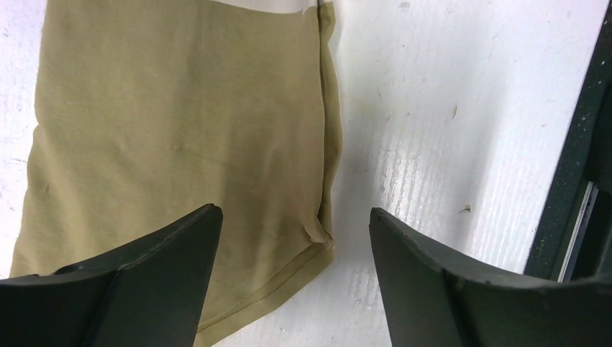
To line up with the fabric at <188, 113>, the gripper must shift left.
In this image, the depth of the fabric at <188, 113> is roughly six inches.
